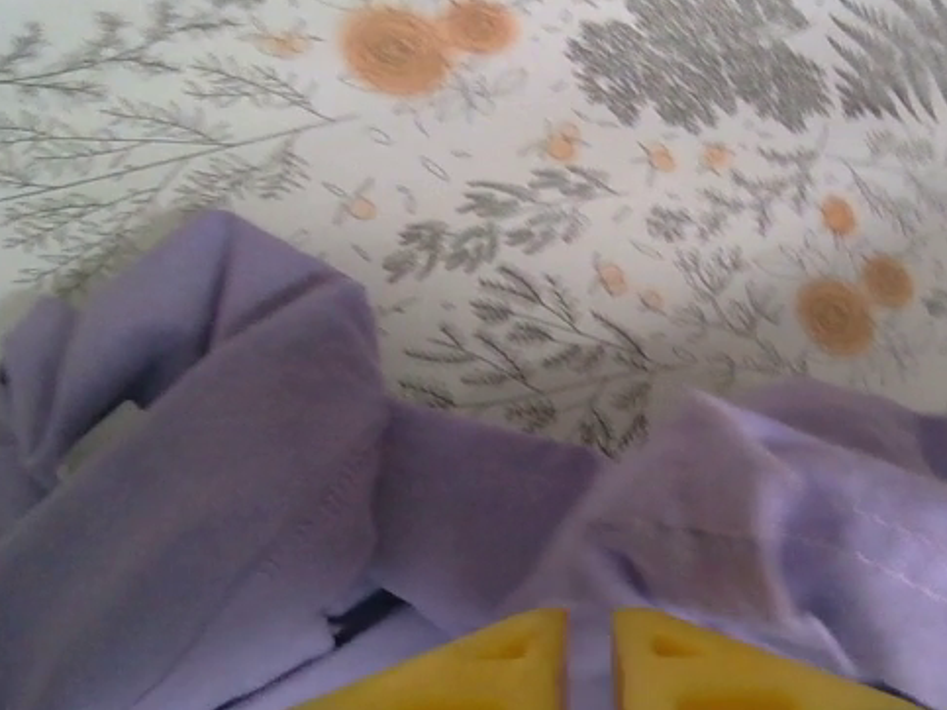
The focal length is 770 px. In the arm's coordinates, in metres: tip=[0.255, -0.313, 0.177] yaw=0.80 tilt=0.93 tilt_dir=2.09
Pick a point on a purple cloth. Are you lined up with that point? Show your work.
Purple cloth: pixel (136, 607)
Going straight down, the gripper lands at: (591, 641)
Gap right in the image ≈ -0.069 m
Gap up in the image ≈ 0.014 m
Image right, in the arm's axes = (cos(yaw), sin(yaw)) = (cos(0.80), sin(0.80)) = (0.697, 0.717)
Image up, in the arm's axes = (-sin(yaw), cos(yaw)) = (-0.717, 0.697)
Move = gap right · image right + gap up · image up = -0.069 · (0.697, 0.717) + 0.014 · (-0.717, 0.697) = (-0.058, -0.040) m
Target = tip + move = (0.255, -0.313) + (-0.058, -0.040) = (0.197, -0.353) m
Distance to move = √((-0.058)² + (-0.040)²) = 0.070 m
Lined up (within 0.02 m)? 0.070 ≥ 0.02, so no
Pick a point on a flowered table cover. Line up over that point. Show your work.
Flowered table cover: pixel (634, 146)
Going straight down, the gripper lands at: (591, 641)
Gap right in the image ≈ 0.080 m
Gap up in the image ≈ 0.219 m
Image right, in the arm's axes = (cos(yaw), sin(yaw)) = (cos(0.80), sin(0.80)) = (0.697, 0.717)
Image up, in the arm's axes = (-sin(yaw), cos(yaw)) = (-0.717, 0.697)
Move = gap right · image right + gap up · image up = 0.080 · (0.697, 0.717) + 0.219 · (-0.717, 0.697) = (-0.101, 0.210) m
Target = tip + move = (0.255, -0.313) + (-0.101, 0.210) = (0.154, -0.103) m
Distance to move = √((-0.101)² + 0.210²) = 0.233 m
Lined up before moving (within 0.02 m)? 0.233 ≥ 0.02, so no
